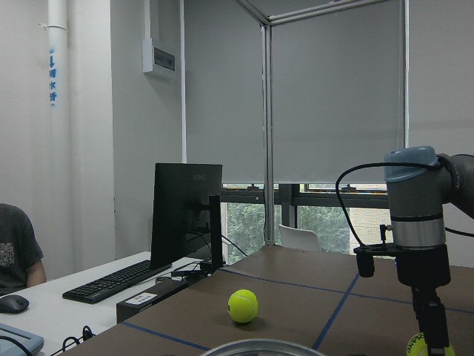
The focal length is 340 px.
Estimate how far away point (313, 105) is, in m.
2.426
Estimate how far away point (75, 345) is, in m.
0.741
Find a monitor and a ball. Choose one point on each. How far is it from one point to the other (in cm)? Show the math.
Monitor: pixel (187, 224), depth ≈ 115.4 cm
Ball: pixel (242, 304), depth ≈ 71.4 cm
Difference across the image ≈ 21.0 cm
Depth difference = 115.4 - 71.4 = 44.0 cm
Distance = √(difference across the image² + depth difference²) = √(21.0² + 44.0²) = 48.8 cm
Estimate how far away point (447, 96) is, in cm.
207.5
